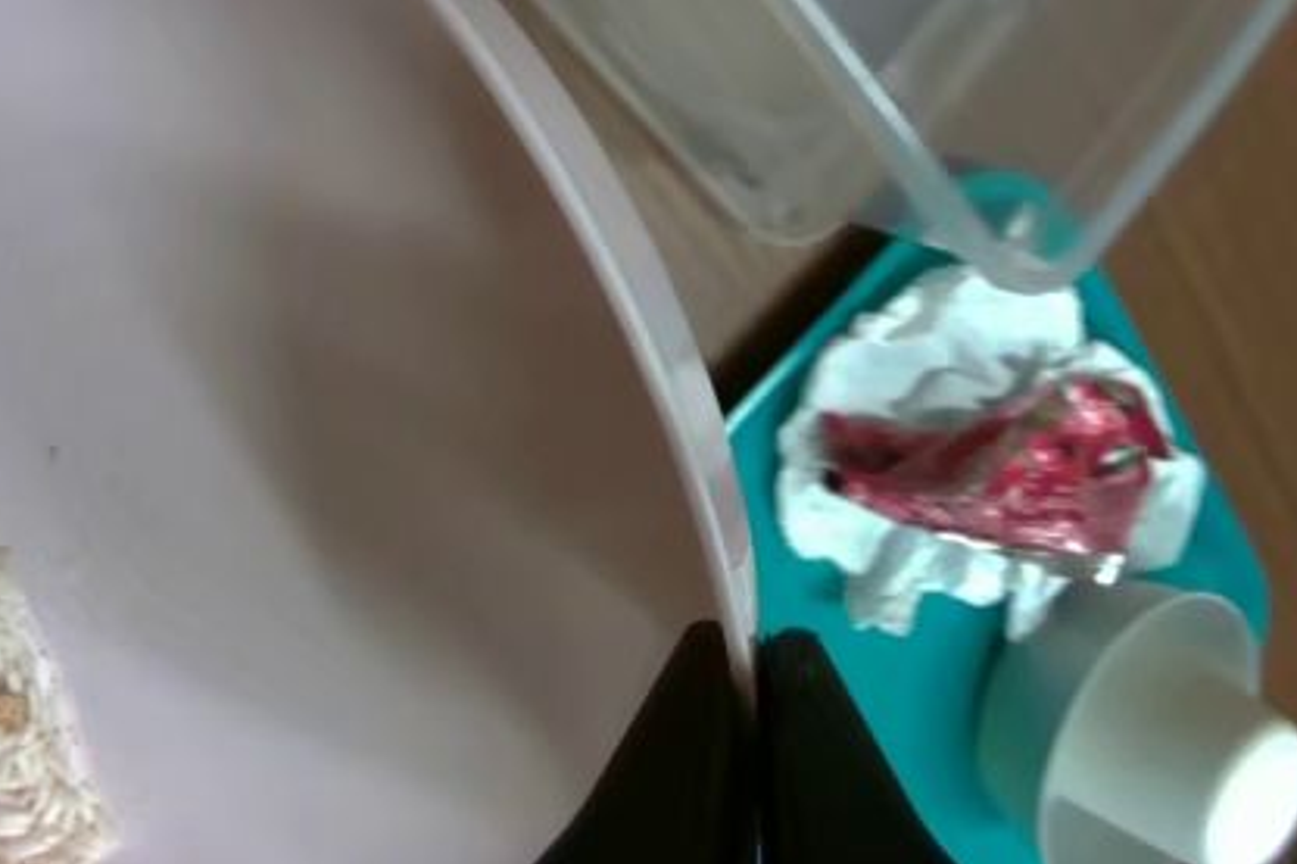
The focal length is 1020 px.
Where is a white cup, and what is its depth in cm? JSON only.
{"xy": [1139, 762], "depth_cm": 33.8}
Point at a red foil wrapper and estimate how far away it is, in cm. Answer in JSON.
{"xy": [1030, 481], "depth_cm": 31.4}
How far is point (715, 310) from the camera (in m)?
0.295
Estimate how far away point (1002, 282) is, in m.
0.207
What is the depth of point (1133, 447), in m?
0.346
